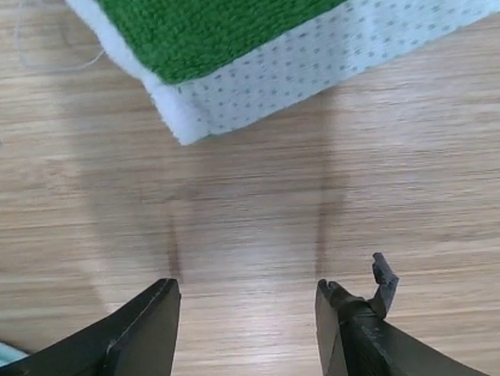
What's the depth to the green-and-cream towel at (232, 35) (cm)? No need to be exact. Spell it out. Ten centimetres.
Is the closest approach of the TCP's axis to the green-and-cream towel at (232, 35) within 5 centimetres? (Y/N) N.
